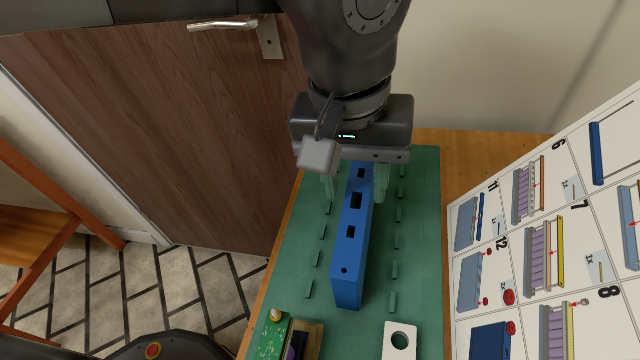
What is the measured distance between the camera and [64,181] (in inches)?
48.29

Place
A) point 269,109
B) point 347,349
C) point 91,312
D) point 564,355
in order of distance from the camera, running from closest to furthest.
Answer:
1. point 564,355
2. point 347,349
3. point 269,109
4. point 91,312

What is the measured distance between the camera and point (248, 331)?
1.345ft

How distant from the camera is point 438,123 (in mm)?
656

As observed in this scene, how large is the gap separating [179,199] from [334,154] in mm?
1067

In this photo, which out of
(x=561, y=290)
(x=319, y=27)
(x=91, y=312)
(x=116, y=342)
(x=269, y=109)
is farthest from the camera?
(x=91, y=312)

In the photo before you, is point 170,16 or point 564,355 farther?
point 564,355

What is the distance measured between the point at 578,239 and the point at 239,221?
1042mm

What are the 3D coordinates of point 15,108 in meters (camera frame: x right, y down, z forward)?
(-0.874, -0.205, 0.928)

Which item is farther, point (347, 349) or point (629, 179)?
point (347, 349)

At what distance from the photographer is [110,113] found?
2.813 ft

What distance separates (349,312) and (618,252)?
27.3 cm

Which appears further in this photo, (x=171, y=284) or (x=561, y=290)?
(x=171, y=284)

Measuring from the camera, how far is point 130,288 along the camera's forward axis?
1.374 meters

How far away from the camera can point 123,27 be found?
64.1 centimetres

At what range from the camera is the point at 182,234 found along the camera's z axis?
1.386m

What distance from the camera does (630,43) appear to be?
412 millimetres

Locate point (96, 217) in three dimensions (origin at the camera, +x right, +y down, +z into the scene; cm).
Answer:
(-99.5, 16.7, 143.9)

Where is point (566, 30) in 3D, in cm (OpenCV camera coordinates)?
(36.5, -22.2, 47.9)

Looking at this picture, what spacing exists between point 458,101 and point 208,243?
3.831ft

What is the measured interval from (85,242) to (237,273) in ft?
2.673

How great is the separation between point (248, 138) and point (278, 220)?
385 millimetres

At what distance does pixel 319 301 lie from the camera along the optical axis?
0.420m
